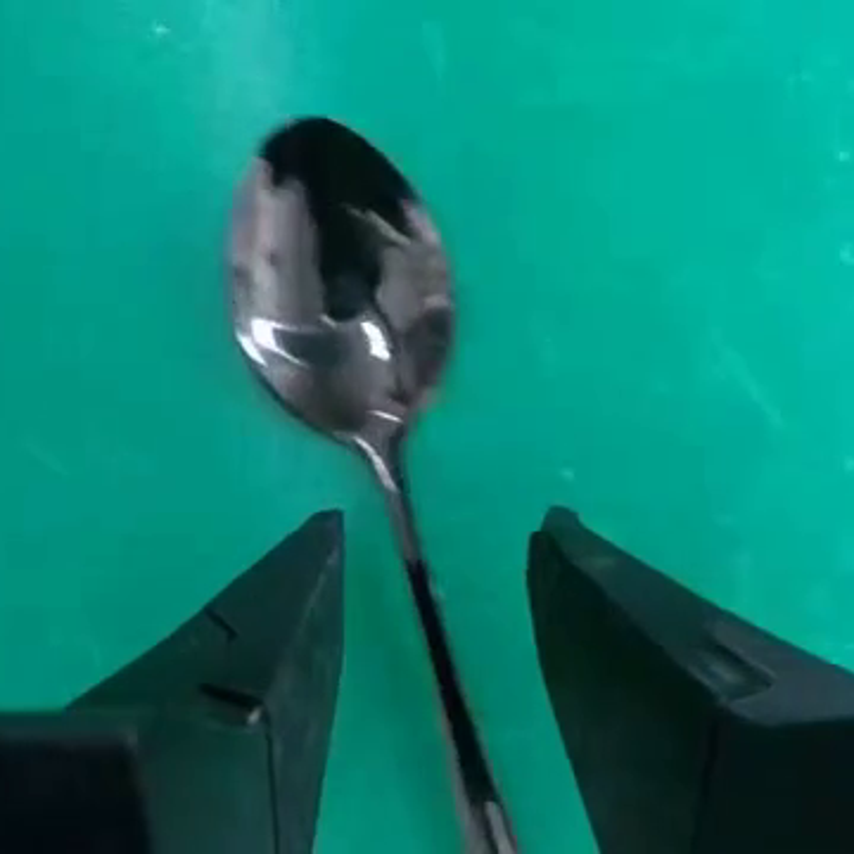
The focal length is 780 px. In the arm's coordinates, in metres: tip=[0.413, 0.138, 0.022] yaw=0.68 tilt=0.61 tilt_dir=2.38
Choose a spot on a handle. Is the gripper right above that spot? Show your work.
Handle: at (428, 625)
Where the gripper would land: (459, 572)
Gap right in the picture ≈ -0.005 m
Gap up in the picture ≈ -0.009 m
Picture right, in the arm's axes = (cos(yaw), sin(yaw)) = (cos(0.68), sin(0.68)) = (0.778, 0.629)
Picture up, in the arm's axes = (-sin(yaw), cos(yaw)) = (-0.629, 0.778)
Move = gap right × picture right + gap up × picture up = -0.005 × (0.778, 0.629) + (-0.009) × (-0.629, 0.778) = (0.002, -0.010) m
Target = tip + move = (0.413, 0.138) + (0.002, -0.010) = (0.415, 0.128) m
Distance to move = √(0.002² + (-0.010)²) = 0.010 m
Lined up (within 0.02 m)? 0.010 < 0.02, so yes
